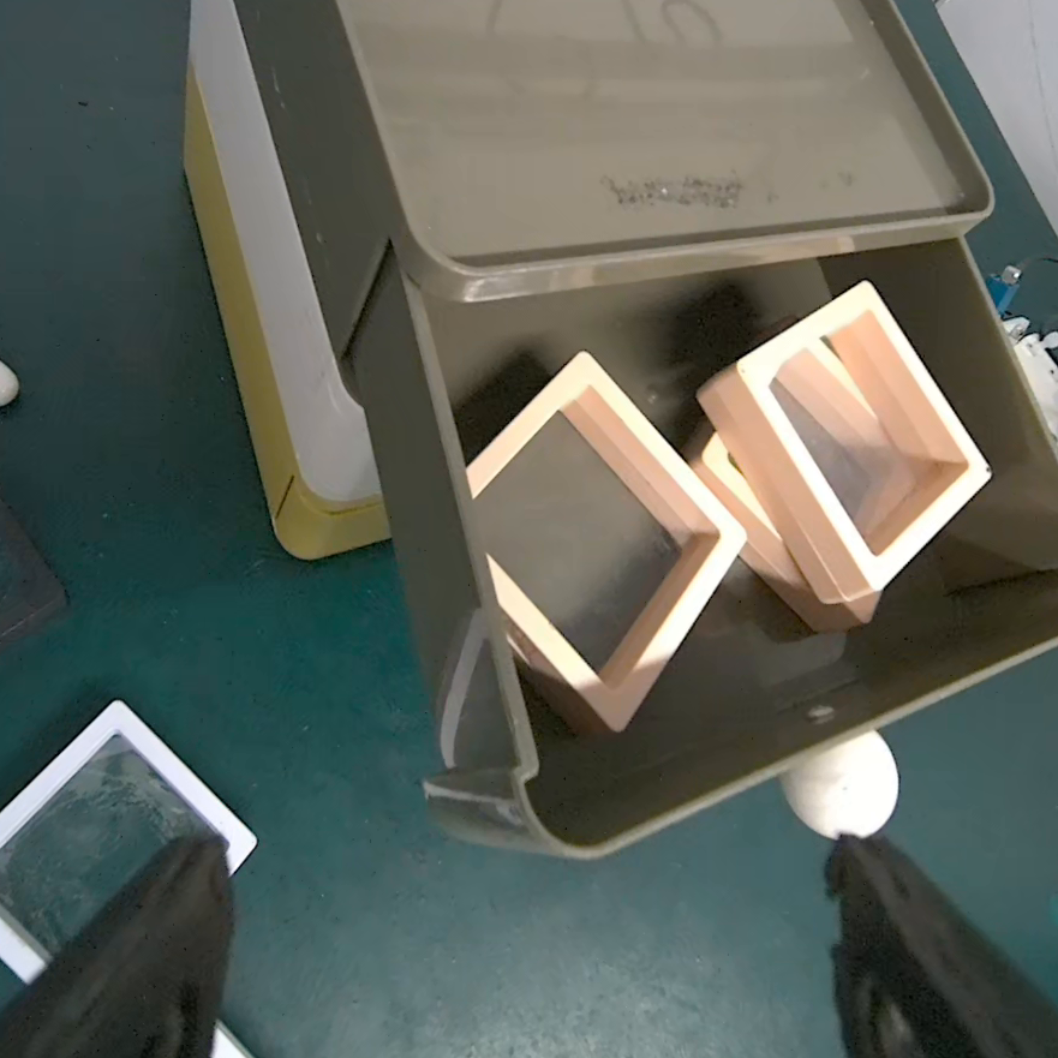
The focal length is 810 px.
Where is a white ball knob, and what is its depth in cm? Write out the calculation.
Pixel: (844, 781)
Opposite edges: (795, 813), (896, 771)
Apparent span = sqrt((896 - 795)^2 + (813 - 771)^2) = 109 px
Real span ≈ 2.6 cm
Distance from the camera = focal length * real span / apparent span = 810 * 2.6 / 109 = 19.3 cm
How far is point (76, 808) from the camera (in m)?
0.275
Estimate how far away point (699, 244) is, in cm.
19.3
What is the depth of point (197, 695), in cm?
30.5
